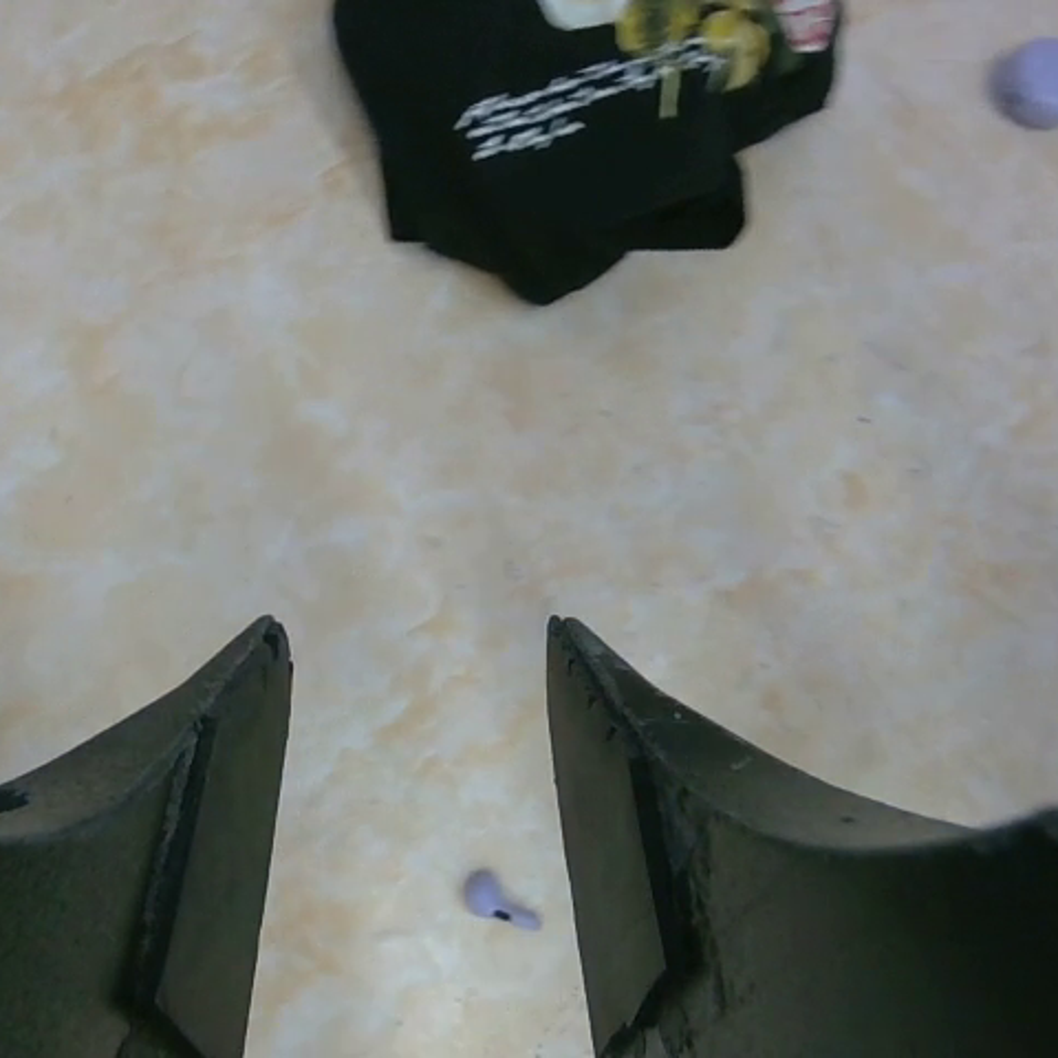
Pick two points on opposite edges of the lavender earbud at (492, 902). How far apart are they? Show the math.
Real span ≈ 2.9 cm
Opposite edges: (467, 880), (520, 927)
Span in pixels = √((520 − 467)² + (927 − 880)²) = 71 px
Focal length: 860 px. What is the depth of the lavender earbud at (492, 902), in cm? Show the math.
Depth = focal length × real span / span in pixels = 860 × 2.9 / 71 = 35.1 cm
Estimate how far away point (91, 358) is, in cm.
39.7
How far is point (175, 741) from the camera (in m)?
0.092
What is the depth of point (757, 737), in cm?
38.3
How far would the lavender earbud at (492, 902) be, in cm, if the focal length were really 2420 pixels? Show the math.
Depth = focal length × real span / span in pixels = 2420 × 2.9 / 71 = 98.8 cm
